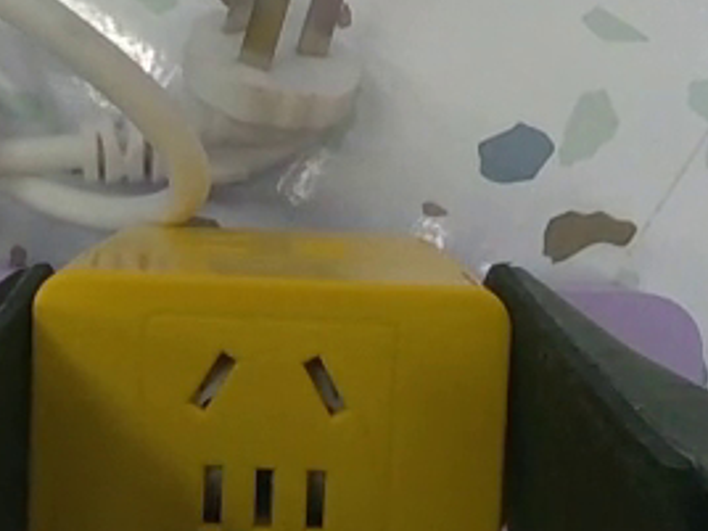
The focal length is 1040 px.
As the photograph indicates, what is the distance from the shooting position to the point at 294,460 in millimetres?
120

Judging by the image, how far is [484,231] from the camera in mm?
221

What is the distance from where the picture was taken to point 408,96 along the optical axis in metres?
0.220

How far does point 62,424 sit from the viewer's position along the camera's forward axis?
119mm

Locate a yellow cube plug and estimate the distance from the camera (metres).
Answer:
(265, 497), 0.120 metres

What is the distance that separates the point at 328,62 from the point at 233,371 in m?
0.097

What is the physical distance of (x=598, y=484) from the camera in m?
0.099

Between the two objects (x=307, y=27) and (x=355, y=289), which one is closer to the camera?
(x=355, y=289)

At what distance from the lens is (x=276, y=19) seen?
18.7 centimetres

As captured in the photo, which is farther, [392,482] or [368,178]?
[368,178]

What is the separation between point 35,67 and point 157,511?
130mm

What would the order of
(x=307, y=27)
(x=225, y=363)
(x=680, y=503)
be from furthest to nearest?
1. (x=307, y=27)
2. (x=225, y=363)
3. (x=680, y=503)

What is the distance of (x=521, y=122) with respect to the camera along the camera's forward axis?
8.68 inches

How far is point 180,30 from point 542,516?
139 mm

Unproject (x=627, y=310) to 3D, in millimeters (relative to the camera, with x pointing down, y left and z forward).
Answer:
(9, -55, 215)

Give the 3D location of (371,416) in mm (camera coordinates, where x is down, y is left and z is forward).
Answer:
(17, -2, 120)

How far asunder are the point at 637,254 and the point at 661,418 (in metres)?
0.134

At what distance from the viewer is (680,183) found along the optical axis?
0.221 m
